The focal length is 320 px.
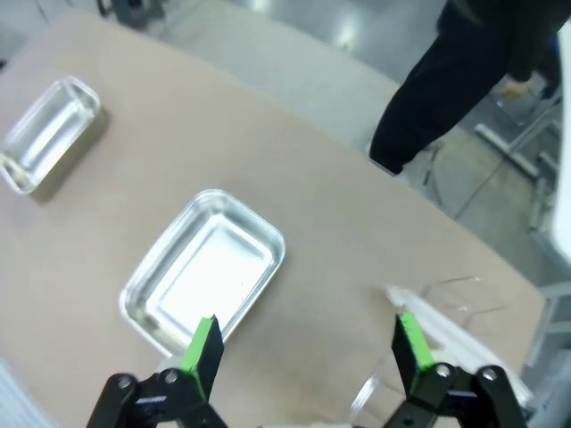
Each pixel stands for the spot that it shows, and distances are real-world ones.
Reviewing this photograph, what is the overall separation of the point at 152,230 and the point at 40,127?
0.29 m

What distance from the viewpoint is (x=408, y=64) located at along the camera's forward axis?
1.70 meters

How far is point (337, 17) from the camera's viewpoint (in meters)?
1.78

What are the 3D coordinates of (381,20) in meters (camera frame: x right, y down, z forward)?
(0.638, -1.348, 1.807)

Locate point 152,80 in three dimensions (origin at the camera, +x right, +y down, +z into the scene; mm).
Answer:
(-221, -234, 468)

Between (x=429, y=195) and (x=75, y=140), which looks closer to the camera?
(x=75, y=140)

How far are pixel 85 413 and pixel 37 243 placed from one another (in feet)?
0.85

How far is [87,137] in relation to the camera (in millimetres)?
410

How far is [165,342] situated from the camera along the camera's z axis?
36.2cm

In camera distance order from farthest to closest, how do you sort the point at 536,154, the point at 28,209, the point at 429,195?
the point at 536,154
the point at 429,195
the point at 28,209

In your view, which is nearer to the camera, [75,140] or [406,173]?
[75,140]

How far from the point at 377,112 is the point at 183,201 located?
141.7 centimetres

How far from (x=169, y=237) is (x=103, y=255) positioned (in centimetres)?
12.7

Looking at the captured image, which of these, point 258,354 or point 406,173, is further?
point 406,173

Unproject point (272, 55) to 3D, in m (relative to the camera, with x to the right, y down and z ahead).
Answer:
(-0.076, -0.933, 1.647)

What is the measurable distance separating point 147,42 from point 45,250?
399 mm

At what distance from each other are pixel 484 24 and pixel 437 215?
53.9 centimetres

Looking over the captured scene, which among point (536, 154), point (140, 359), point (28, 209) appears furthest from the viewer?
point (536, 154)

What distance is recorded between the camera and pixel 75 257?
0.39m

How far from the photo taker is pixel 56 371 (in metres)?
0.34

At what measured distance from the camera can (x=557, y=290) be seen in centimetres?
64.4

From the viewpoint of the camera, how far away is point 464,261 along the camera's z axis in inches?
16.53

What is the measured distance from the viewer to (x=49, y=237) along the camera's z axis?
0.39 m
